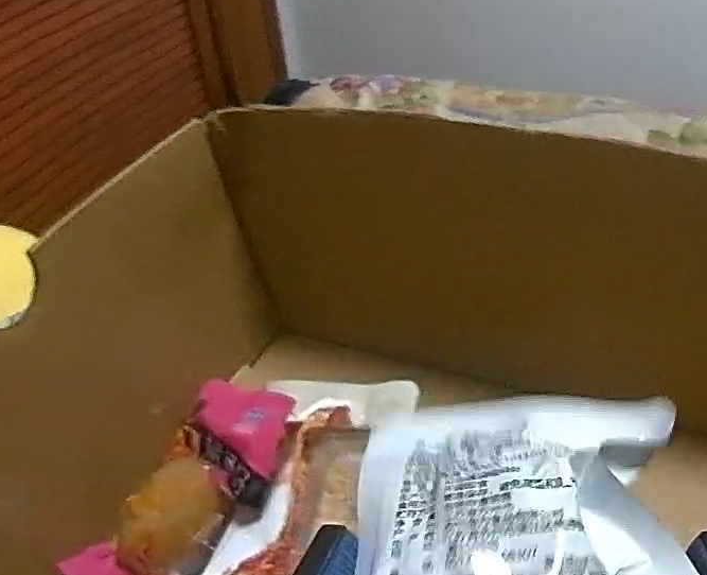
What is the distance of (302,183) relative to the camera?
0.278 m

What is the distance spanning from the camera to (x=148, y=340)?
0.272m

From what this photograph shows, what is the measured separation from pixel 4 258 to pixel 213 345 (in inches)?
18.38

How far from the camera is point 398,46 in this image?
81.36 inches

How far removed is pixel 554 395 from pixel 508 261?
2.68 inches

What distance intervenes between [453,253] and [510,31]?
183.1 centimetres

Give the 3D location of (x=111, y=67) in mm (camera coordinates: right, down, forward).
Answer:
(-409, -358, 978)

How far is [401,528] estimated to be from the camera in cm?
10.8

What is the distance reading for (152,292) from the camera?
0.889 ft

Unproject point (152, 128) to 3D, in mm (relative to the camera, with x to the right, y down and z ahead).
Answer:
(-361, -277, 1088)

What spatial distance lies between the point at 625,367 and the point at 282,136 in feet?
0.558

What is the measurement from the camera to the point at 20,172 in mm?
861

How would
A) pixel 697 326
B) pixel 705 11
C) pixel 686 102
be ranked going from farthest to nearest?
pixel 686 102 > pixel 705 11 > pixel 697 326

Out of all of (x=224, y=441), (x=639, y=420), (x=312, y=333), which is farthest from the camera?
(x=312, y=333)

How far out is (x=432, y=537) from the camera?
0.104 meters

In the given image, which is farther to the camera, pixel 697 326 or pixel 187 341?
pixel 187 341

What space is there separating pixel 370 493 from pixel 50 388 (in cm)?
16.5

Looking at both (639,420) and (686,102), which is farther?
(686,102)

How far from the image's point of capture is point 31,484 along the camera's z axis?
0.224 m

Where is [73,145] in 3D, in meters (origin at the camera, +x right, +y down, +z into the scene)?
(-0.446, -0.225, 0.944)

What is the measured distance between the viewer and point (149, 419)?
275mm

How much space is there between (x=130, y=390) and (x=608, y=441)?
21.0cm

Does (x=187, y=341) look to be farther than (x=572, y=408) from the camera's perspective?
Yes
